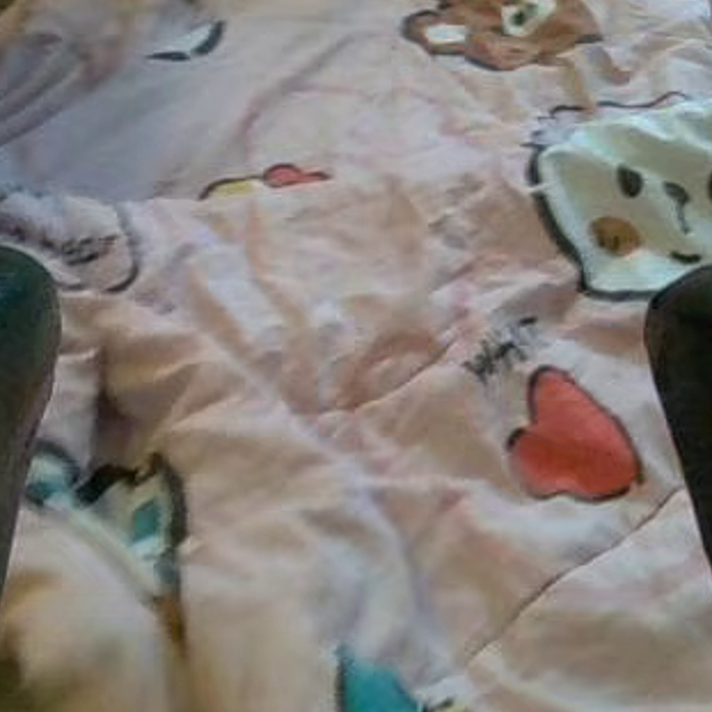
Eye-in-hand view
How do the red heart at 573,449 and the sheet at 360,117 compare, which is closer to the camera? The red heart is in front.
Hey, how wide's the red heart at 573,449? About 57mm across.
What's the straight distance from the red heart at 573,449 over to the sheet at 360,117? Roughly 344mm in a straight line.
